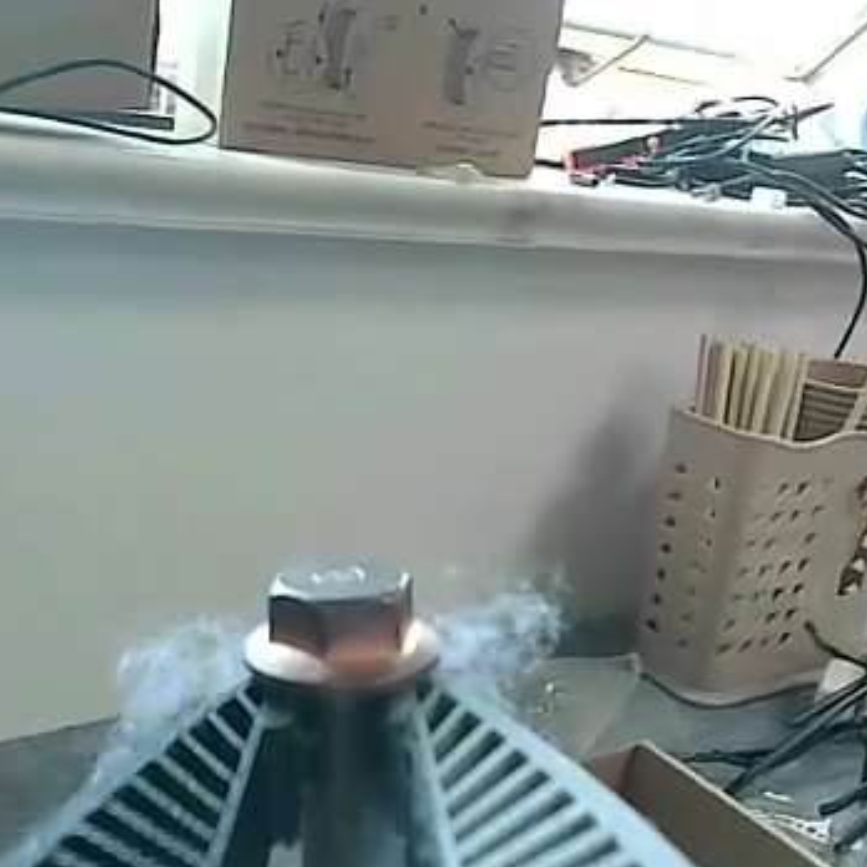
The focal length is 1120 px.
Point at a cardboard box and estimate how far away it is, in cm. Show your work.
Pixel: (372, 41)
Opposite edges: (191, 34), (554, 46)
Size in pixels = √((554 − 191)² + (46 − 34)²) = 363 px
True size ≈ 19.4 cm
Depth = focal length × true size ÷ size in pixels = 1120 × 19.4 ÷ 363 = 59.9 cm
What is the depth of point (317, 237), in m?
0.529
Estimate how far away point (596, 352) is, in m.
0.651
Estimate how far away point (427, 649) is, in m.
0.118
